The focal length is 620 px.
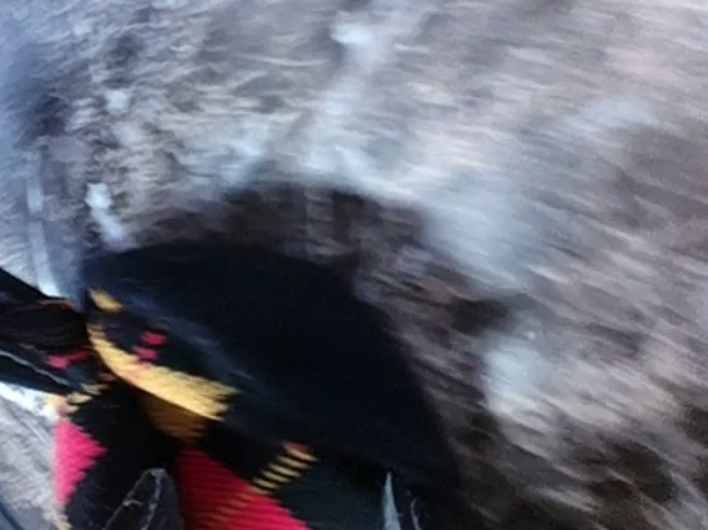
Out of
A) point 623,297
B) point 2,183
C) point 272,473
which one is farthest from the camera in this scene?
point 2,183

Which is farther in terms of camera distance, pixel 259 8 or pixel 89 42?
pixel 89 42

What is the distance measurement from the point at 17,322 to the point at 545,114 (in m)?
0.11

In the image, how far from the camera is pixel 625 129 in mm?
69

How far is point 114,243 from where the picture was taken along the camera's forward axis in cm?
13.3

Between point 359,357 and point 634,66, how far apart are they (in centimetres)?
5.9

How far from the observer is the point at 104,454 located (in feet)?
0.37

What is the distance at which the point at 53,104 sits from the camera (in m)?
0.14

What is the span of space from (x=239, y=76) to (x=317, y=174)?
22 mm

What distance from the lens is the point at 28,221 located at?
15.7 cm

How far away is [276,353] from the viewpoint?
0.337 feet

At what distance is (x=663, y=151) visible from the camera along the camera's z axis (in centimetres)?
6.7

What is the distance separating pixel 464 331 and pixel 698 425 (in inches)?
1.42

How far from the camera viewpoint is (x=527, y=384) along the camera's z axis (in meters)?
0.09

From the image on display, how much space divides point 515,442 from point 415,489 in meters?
0.02

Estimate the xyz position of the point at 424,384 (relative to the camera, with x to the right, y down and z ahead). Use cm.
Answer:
(1.1, 1.9, 9.5)

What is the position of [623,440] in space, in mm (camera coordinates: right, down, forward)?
(38, 25, 79)

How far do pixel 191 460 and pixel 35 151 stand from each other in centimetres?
9.1

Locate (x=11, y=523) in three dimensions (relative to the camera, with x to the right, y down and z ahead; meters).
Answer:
(-0.160, 0.129, 0.250)

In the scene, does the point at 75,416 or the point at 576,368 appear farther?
the point at 75,416

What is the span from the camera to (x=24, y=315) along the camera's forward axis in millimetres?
119

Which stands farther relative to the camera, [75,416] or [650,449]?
[75,416]

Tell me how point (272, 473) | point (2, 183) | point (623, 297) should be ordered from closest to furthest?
point (623, 297), point (272, 473), point (2, 183)
